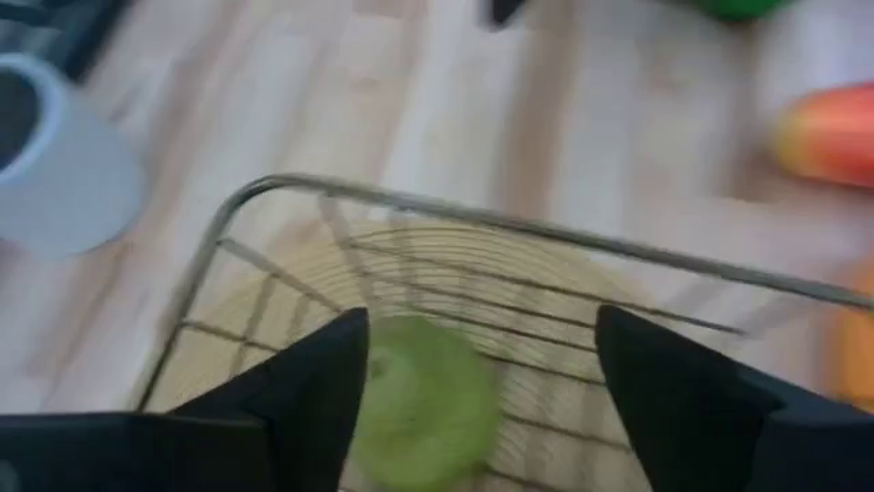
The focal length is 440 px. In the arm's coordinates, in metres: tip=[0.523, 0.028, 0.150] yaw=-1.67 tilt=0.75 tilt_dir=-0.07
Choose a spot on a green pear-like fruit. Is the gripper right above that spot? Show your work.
Green pear-like fruit: pixel (415, 402)
Going straight down, the gripper lands at: (472, 376)
Gap right in the image ≈ -0.023 m
Gap up in the image ≈ -0.012 m
Image right, in the arm's axes = (cos(yaw), sin(yaw)) = (cos(-1.67), sin(-1.67)) = (-0.099, -0.995)
Image up, in the arm's axes = (-sin(yaw), cos(yaw)) = (0.995, -0.099)
Move = gap right × image right + gap up × image up = -0.023 × (-0.099, -0.995) + (-0.012) × (0.995, -0.099) = (-0.010, 0.024) m
New position = tip + move = (0.523, 0.028) + (-0.010, 0.024) = (0.513, 0.052) m
Distance to move = √((-0.010)² + 0.024²) = 0.026 m
Lined up (within 0.02 m)? 0.026 ≥ 0.02, so no
